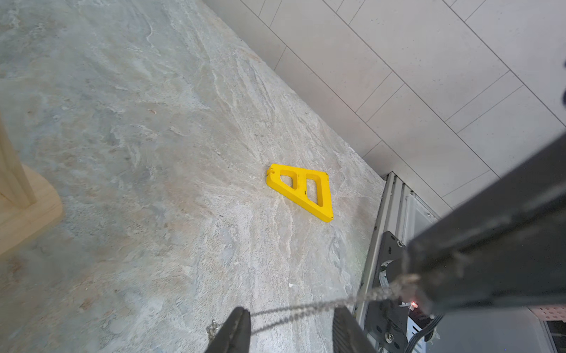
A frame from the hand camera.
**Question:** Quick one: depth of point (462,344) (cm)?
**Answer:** 39.0 centimeters from the camera.

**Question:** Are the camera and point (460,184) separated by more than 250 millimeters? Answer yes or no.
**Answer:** yes

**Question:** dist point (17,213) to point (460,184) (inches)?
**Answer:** Roughly 28.7 inches.

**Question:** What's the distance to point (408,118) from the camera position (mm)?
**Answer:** I'd say 530 millimeters.

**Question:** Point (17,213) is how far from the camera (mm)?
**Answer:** 210 millimeters or so.

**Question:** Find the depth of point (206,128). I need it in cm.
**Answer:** It's roughly 37.7 centimeters from the lens.

